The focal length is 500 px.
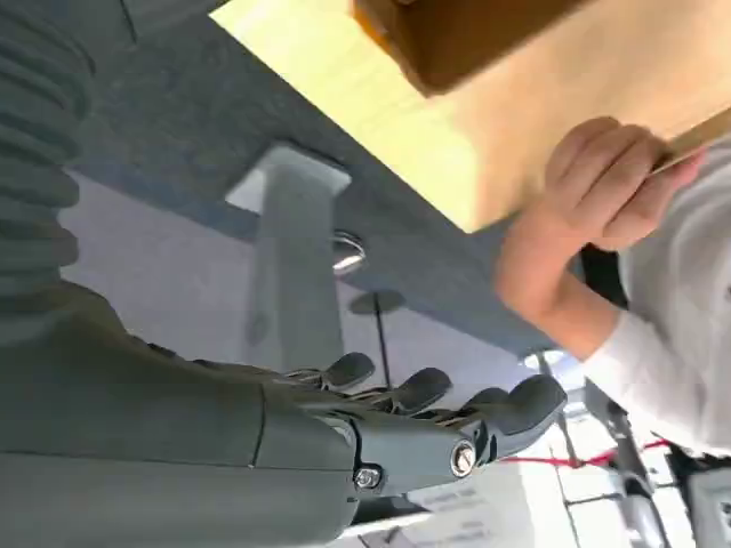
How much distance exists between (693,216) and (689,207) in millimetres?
17

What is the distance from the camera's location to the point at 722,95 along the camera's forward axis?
437 mm

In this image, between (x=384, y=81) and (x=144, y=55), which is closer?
(x=384, y=81)

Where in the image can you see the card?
(717,127)

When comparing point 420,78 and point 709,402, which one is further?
point 709,402

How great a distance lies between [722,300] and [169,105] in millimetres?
1285

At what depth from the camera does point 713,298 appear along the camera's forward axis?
1.945 ft

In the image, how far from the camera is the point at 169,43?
45.46 inches

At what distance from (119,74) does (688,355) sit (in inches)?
51.33

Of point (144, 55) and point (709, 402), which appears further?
point (144, 55)

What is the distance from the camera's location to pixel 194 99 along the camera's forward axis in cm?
130.5

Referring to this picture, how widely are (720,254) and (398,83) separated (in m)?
0.495

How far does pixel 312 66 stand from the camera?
36.3cm

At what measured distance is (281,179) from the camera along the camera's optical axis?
1501 millimetres

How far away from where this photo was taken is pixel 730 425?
21.99 inches

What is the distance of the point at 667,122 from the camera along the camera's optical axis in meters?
0.465

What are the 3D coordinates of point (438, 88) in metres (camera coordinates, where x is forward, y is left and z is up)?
(0.221, -0.033, 0.084)

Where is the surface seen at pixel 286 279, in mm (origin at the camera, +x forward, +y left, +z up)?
(1362, 211, -14)
